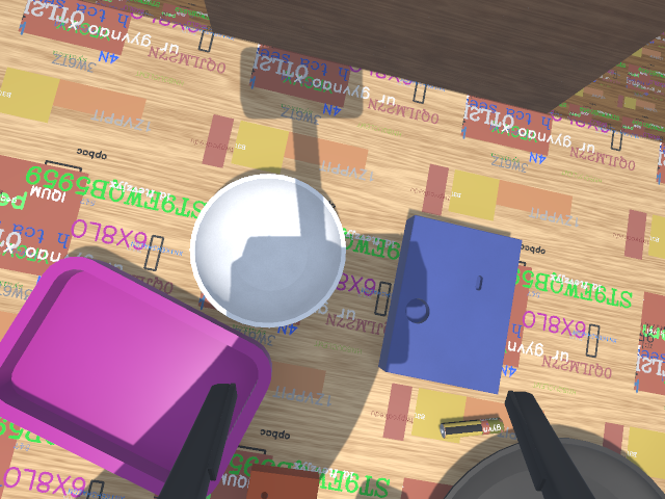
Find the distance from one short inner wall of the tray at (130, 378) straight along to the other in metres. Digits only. 0.143
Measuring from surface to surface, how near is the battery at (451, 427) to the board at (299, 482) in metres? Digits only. 0.091
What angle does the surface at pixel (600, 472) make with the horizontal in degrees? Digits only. 18
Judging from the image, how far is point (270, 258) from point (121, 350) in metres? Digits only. 0.117
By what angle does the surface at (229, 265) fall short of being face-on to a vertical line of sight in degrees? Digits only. 34
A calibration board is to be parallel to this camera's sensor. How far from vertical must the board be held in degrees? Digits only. 81
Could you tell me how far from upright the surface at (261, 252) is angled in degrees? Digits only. 90
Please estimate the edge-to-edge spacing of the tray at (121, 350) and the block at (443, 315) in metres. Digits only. 0.076
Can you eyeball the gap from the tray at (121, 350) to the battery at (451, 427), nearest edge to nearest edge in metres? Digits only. 0.126
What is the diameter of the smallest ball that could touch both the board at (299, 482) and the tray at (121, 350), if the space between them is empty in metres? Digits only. 0.016
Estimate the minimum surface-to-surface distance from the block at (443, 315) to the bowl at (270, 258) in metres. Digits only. 0.045
